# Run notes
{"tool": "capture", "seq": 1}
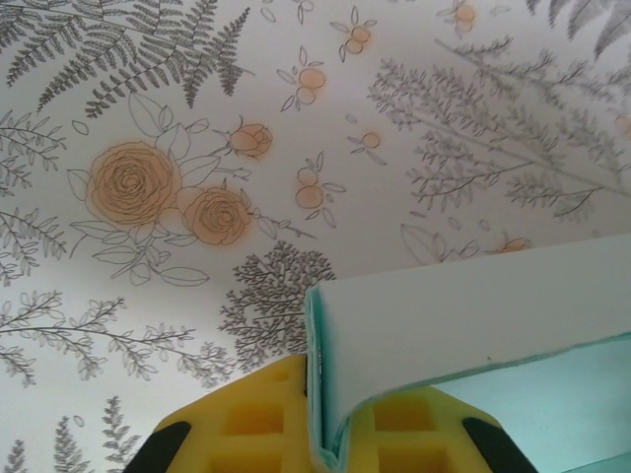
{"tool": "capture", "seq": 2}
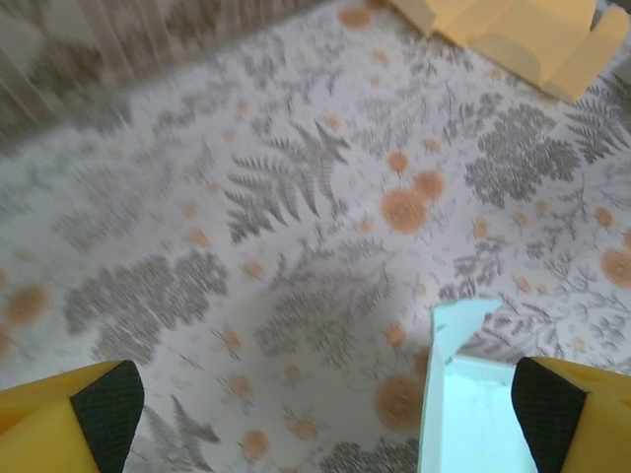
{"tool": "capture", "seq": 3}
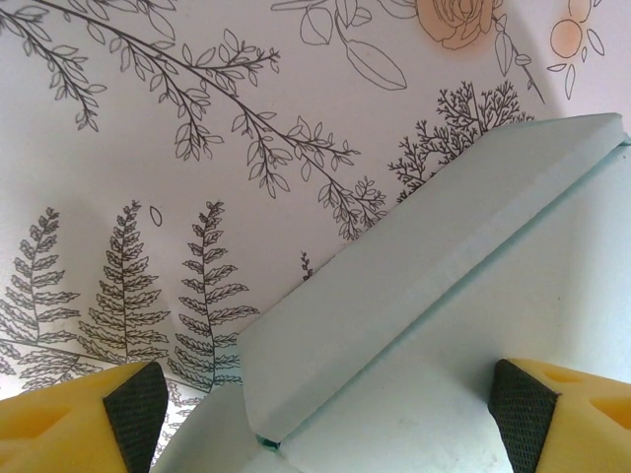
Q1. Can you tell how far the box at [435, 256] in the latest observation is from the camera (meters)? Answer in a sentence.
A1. The box at [435, 256] in the latest observation sits about 0.080 metres away.

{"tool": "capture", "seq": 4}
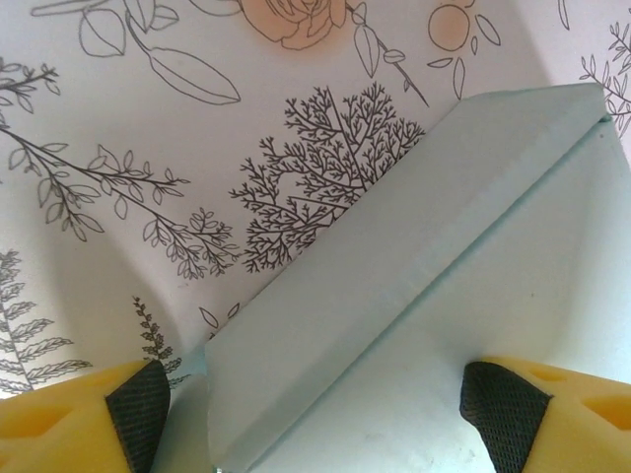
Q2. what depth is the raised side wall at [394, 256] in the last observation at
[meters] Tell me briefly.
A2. 0.077 metres or so.

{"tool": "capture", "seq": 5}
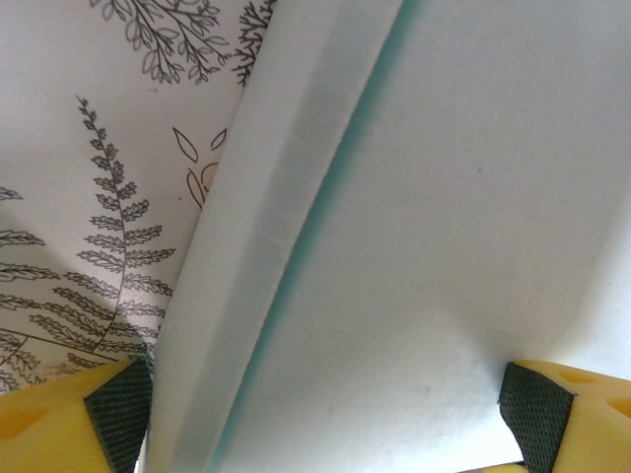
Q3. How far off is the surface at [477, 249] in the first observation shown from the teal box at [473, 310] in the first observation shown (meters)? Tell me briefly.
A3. About 0.128 metres apart.

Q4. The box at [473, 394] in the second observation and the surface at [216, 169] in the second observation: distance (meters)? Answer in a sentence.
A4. It comes to 0.303 metres.

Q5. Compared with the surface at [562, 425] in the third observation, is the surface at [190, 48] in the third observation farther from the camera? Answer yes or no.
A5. yes

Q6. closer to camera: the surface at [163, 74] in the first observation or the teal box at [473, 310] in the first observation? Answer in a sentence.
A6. It looks like the teal box at [473, 310] in the first observation is nearer.

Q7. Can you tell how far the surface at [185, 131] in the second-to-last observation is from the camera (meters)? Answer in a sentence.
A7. That's 0.088 metres.

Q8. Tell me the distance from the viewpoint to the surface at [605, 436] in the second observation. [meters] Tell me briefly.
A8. Roughly 0.064 metres from the viewpoint.

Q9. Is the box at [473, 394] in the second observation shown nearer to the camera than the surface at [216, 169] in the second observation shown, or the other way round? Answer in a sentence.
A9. The closer one is the box at [473, 394] in the second observation shown.

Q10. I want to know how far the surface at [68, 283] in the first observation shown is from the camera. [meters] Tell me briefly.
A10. Looks like 0.163 metres.

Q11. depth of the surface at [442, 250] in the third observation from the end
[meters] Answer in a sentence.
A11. It's roughly 0.080 metres from the lens.

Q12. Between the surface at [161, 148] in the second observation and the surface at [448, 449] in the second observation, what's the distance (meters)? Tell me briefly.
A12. Roughly 0.366 metres in a straight line.

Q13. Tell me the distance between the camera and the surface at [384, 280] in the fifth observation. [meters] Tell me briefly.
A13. Roughly 0.093 metres from the viewpoint.

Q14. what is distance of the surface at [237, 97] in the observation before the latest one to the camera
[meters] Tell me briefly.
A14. Maybe 0.089 metres.

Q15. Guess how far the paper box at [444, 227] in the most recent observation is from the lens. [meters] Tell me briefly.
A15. Depth: 0.093 metres.

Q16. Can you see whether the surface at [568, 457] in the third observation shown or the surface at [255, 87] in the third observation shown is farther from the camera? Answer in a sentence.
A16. It would be the surface at [255, 87] in the third observation shown.

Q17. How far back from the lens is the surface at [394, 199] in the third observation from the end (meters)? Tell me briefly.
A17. 0.116 metres from the camera.

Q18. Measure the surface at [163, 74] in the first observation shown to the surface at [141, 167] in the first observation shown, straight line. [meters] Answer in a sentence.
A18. I'd say 0.048 metres.

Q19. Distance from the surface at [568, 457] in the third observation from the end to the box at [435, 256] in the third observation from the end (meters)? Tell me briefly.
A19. Just about 0.041 metres.

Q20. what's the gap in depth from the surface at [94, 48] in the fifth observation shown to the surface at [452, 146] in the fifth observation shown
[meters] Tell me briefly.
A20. About 0.021 metres further away.

